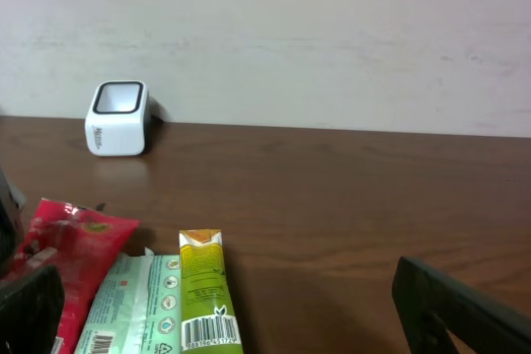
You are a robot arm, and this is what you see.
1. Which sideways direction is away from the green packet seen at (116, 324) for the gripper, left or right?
Right.
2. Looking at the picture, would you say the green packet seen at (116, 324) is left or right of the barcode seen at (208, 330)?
Left.
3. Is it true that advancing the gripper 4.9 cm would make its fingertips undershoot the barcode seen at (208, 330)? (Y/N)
Y.
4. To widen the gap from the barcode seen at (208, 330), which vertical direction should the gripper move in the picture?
Up.
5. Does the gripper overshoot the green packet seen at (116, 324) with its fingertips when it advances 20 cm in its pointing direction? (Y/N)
Y.
